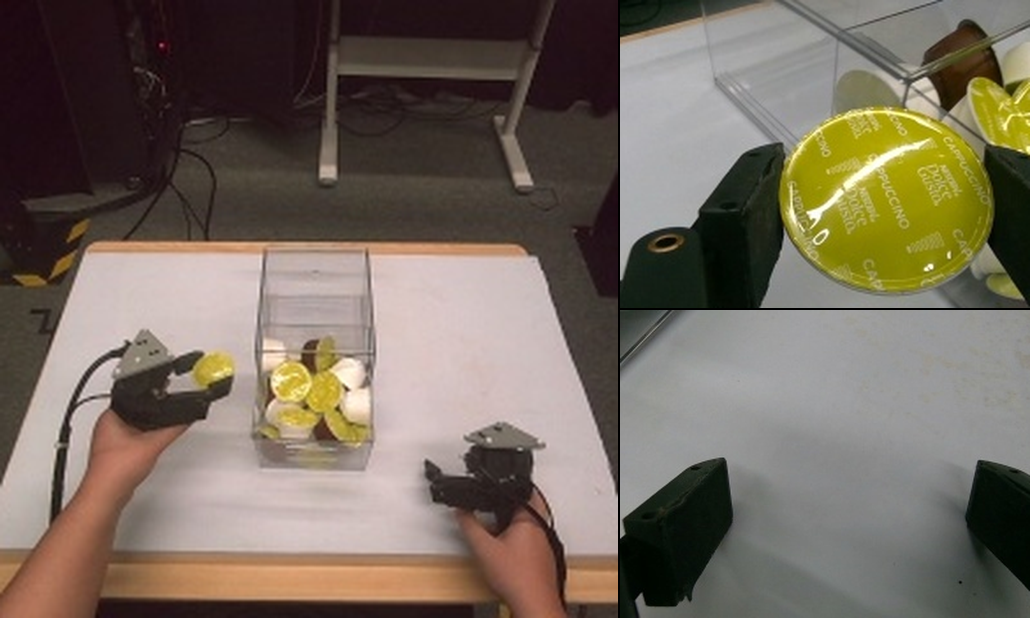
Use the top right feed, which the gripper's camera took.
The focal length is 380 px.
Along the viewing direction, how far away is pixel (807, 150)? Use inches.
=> 4.0 inches.
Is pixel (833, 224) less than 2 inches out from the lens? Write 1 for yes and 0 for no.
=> 0
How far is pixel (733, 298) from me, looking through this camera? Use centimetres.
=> 7.7 centimetres.
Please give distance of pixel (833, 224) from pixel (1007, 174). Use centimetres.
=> 4.2 centimetres.
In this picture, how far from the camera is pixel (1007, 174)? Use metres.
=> 0.087 metres.
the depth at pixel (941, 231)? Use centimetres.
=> 8.8 centimetres.
